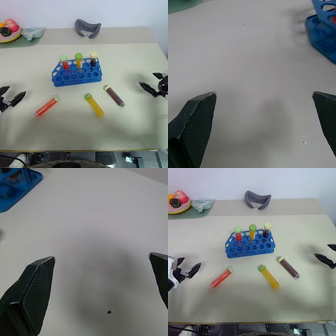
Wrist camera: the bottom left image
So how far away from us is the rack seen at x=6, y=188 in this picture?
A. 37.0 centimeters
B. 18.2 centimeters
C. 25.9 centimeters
C
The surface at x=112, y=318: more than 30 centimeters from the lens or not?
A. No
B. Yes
A
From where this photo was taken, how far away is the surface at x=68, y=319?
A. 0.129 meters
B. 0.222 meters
A
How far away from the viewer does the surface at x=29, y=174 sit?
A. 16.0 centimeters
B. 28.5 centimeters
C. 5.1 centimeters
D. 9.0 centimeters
B
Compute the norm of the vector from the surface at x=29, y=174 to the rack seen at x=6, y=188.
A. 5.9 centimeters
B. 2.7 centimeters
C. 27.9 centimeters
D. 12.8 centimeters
A
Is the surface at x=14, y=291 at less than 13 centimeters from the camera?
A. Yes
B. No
A
